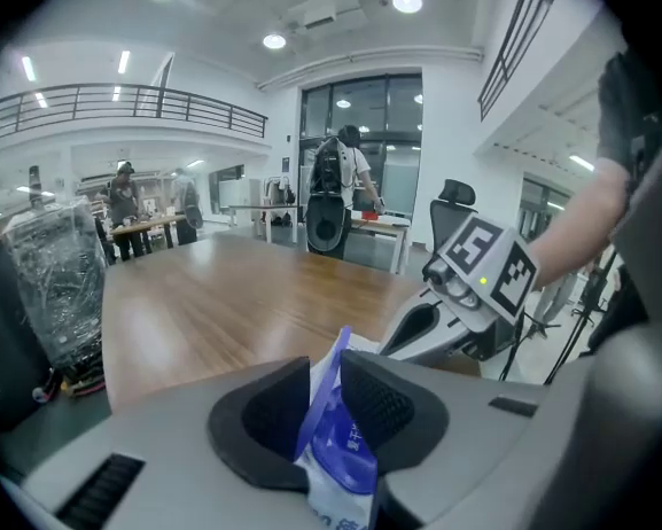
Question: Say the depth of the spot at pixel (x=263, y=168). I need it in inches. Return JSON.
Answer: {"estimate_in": 208.8}

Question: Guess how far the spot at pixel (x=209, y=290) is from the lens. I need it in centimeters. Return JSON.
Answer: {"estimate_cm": 32.3}

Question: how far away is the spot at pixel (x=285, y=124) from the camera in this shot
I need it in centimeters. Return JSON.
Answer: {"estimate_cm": 448.5}

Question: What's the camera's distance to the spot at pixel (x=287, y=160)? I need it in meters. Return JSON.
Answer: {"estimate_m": 4.859}

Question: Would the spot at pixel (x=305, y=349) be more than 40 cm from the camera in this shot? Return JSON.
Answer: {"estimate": false}

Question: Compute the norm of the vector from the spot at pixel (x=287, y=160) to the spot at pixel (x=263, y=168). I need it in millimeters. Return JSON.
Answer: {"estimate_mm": 1069}

